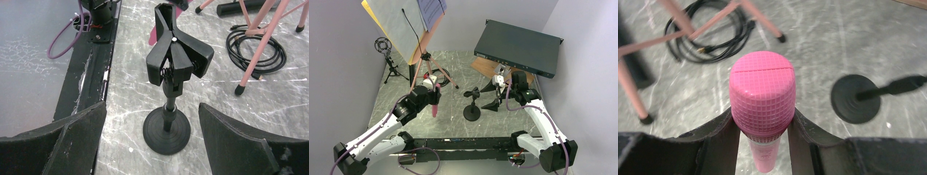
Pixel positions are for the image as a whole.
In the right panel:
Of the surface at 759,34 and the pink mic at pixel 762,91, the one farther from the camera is the surface at 759,34.
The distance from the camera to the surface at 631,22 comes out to 357 millimeters.
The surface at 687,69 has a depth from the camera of 340 millimeters.
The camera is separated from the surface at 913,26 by 400 millimeters.
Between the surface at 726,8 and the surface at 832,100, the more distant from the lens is the surface at 832,100.
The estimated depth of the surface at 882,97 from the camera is 352 millimeters.
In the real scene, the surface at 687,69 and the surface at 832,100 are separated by 321 millimeters, point to point.
